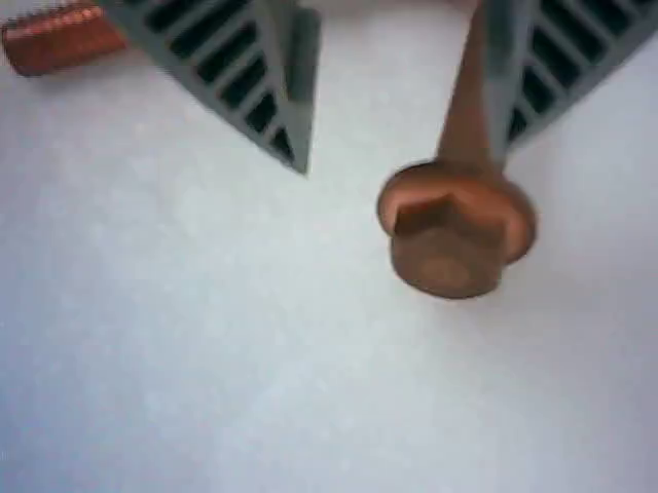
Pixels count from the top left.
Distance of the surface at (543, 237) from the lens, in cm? 16.2 cm
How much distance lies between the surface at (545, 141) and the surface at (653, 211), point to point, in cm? 4.9 cm
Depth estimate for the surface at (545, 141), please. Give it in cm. 14.4 cm
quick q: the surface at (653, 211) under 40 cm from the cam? yes
